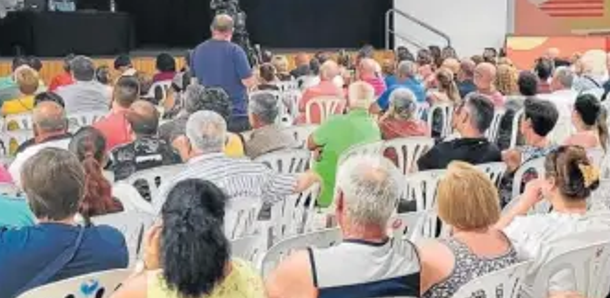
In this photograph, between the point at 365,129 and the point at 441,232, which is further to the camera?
the point at 365,129

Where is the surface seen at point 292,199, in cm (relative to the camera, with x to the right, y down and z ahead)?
(-5, 20, 467)

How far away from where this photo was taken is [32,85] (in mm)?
7739

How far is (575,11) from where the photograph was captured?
18.8m

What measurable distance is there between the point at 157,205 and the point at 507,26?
13.9 metres

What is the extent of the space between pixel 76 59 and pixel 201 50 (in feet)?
4.25

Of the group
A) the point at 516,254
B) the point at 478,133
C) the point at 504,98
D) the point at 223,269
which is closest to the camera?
the point at 223,269

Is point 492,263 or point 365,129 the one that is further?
point 365,129

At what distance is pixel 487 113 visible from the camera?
5.27 metres

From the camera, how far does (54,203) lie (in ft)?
10.3

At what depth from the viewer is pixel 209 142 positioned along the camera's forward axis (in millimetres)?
4533

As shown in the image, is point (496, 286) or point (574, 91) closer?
point (496, 286)

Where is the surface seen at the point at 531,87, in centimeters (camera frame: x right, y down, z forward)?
(145, -39, 733)

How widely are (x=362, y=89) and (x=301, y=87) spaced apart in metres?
4.23

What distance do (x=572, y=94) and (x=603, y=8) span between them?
10976mm

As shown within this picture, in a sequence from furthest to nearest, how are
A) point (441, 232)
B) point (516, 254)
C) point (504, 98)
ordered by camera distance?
point (504, 98)
point (441, 232)
point (516, 254)

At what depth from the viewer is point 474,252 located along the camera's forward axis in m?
3.16

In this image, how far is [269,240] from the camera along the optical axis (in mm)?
4557

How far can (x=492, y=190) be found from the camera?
10.7 feet

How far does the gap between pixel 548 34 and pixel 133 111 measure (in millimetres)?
14343

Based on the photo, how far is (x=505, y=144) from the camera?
7.03m

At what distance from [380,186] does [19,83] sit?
208 inches

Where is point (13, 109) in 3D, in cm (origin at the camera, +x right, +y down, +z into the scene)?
(-190, -26, 774)
